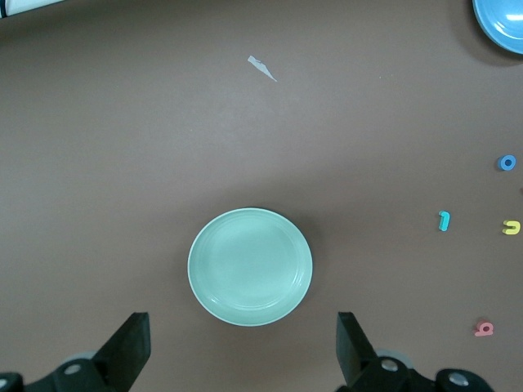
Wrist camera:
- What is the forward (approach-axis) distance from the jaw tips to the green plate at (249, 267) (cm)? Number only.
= 35.5
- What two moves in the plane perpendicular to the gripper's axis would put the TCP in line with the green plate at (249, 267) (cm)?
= left 1.4 / down 8.2
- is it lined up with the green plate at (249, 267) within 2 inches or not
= no
